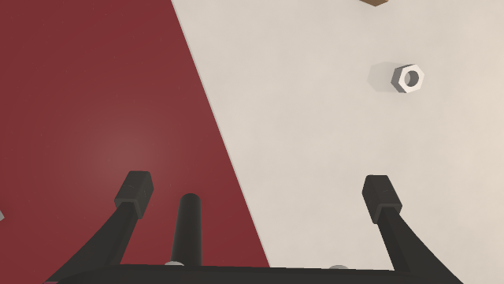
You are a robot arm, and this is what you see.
Is 300 millimeters more than the distance from the fingertips to the point at (439, 40)?
a. Yes
b. No
Answer: b.
Left or right: which way must the jaws travel to line up with the nut?
a. left
b. right
Answer: b.
How much left-right adjustment before the fingers are lined up with the point at (402, 172)?
a. 203 millimeters left
b. 203 millimeters right
Answer: b.
Project the fingertip-to-nut vector onto the approach axis: how long is it?
a. 923 millimeters
b. 526 millimeters
c. 170 millimeters
d. 299 millimeters
Answer: d.
What's the z-distance of the point at (402, 172) from the camera?
a. 1354 millimeters
b. 775 millimeters
c. 444 millimeters
Answer: c.
From the wrist camera view, how far is the point at (248, 103) from the fingertips?
a. 569 millimeters
b. 278 millimeters
Answer: b.
